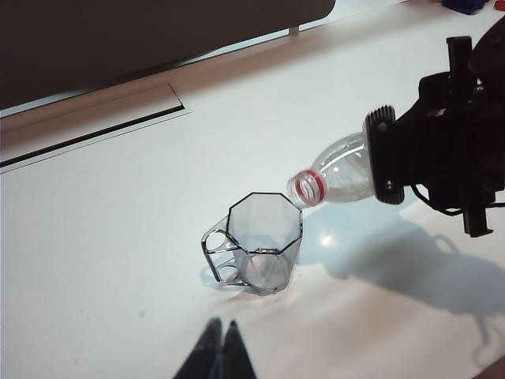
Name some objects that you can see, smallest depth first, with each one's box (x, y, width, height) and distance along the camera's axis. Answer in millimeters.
red object: [296, 170, 29, 36], 321 mm
clear plastic mug: [201, 193, 101, 101], 444 mm

